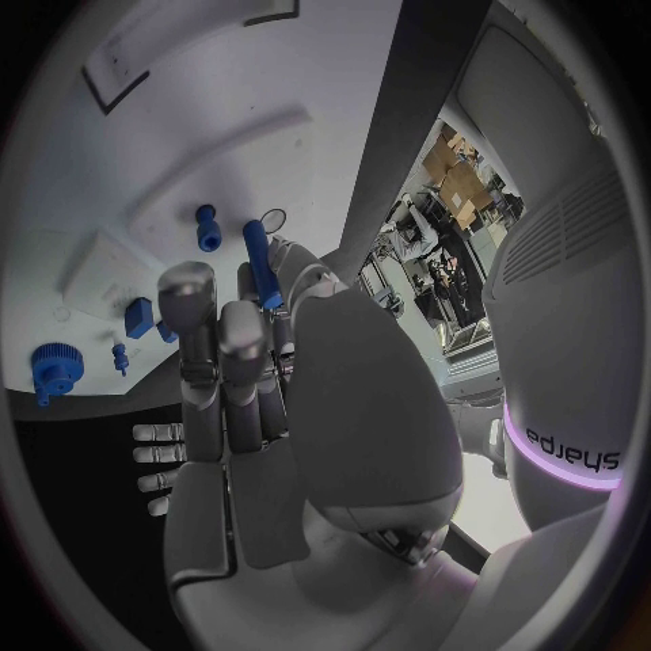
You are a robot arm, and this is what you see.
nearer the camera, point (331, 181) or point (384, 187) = point (331, 181)
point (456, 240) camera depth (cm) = 211.8
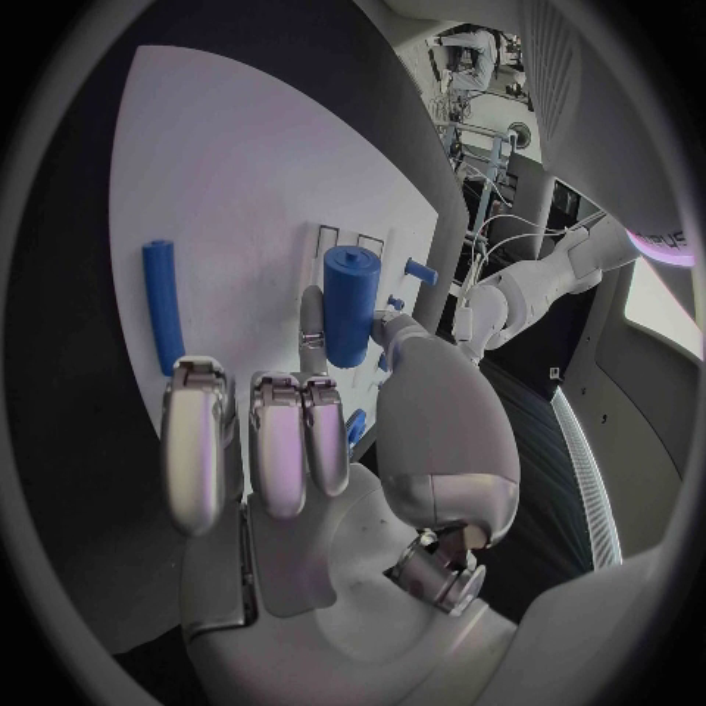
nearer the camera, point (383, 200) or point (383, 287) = point (383, 200)
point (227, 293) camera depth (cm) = 10.1
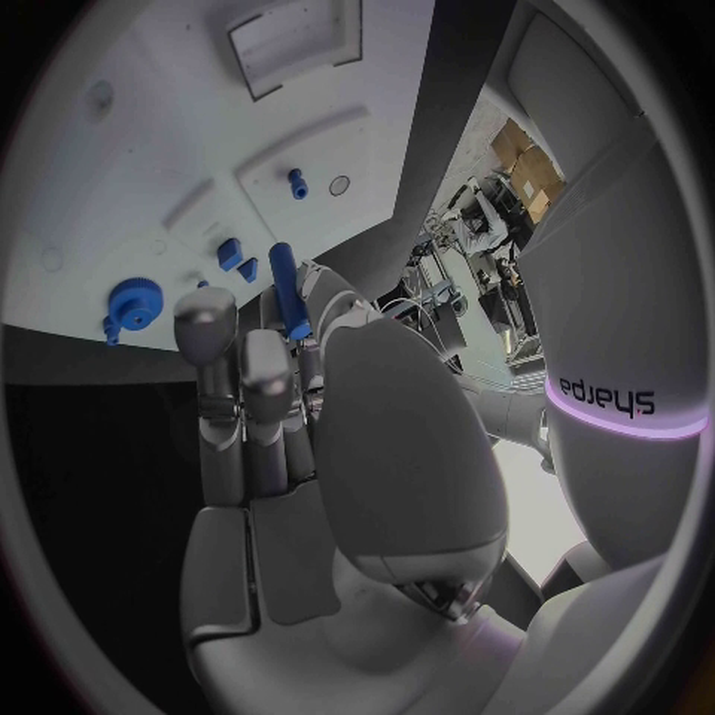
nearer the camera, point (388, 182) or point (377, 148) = point (377, 148)
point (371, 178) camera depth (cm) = 18.9
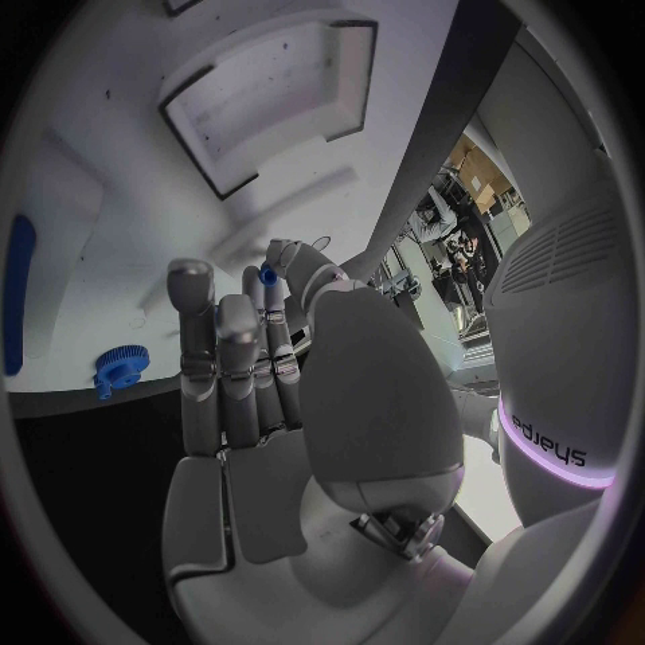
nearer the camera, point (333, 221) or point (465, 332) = point (333, 221)
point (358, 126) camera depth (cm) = 6.1
